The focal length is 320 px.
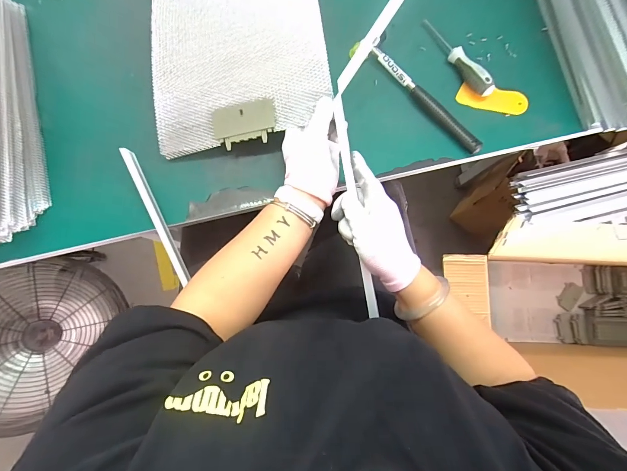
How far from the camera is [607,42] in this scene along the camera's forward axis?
1.429 feet

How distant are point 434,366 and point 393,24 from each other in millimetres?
505

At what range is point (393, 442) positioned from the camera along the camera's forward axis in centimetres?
22.8

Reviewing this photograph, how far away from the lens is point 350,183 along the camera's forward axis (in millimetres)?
406

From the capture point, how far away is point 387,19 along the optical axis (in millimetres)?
383

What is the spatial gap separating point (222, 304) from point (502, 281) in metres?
0.960

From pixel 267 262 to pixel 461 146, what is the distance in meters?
0.331

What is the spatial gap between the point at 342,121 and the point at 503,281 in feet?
2.874

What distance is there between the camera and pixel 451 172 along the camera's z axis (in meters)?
1.234

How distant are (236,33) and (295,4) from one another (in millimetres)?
93

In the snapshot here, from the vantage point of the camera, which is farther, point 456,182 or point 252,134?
point 456,182

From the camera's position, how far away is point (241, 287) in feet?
1.197

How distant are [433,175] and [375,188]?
0.971 metres

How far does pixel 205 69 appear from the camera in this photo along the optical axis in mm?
451

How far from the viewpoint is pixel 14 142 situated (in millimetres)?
406

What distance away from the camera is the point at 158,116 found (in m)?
0.447

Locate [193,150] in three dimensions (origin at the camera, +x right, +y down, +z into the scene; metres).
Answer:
(-0.168, -0.119, 0.442)

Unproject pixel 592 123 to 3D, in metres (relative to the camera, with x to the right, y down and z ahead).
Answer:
(0.414, -0.166, 0.469)

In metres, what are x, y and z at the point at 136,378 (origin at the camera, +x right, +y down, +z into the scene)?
(-0.140, 0.113, 0.251)

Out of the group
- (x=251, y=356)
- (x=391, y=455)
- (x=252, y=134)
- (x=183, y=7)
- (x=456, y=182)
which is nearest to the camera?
(x=391, y=455)

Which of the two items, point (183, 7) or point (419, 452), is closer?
point (419, 452)

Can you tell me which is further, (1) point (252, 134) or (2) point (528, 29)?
(2) point (528, 29)

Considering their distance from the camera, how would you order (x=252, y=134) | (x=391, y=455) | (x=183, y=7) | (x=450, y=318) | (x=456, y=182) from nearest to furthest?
(x=391, y=455), (x=450, y=318), (x=252, y=134), (x=183, y=7), (x=456, y=182)
